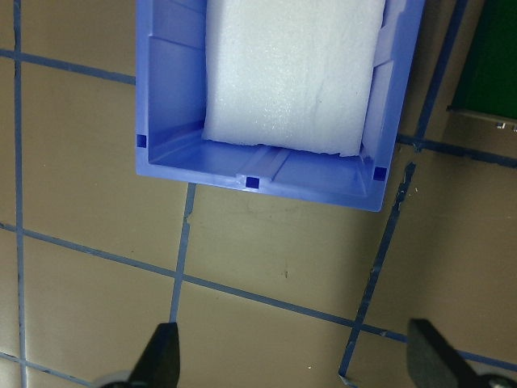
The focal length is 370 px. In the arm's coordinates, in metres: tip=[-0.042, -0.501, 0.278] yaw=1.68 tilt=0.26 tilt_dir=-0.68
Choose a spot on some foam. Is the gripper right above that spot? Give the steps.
Foam: pixel (289, 62)
Spot straight below the gripper: (317, 176)
Offset right in the picture ~ -0.030 m
Offset up in the picture ~ 0.121 m
Picture right, in the arm's axes = (cos(yaw), sin(yaw)) = (cos(1.68), sin(1.68)) = (-0.109, 0.994)
Picture up, in the arm's axes = (-sin(yaw), cos(yaw)) = (-0.994, -0.109)
Move = offset right * picture right + offset up * picture up = -0.030 * (-0.109, 0.994) + 0.121 * (-0.994, -0.109) = (-0.117, -0.043) m
Target = tip + move = (-0.042, -0.501) + (-0.117, -0.043) = (-0.159, -0.544) m
Length of the move = sqrt((-0.117)**2 + (-0.043)**2) = 0.125 m
Lined up (within 0.02 m)? 0.125 >= 0.02, so no
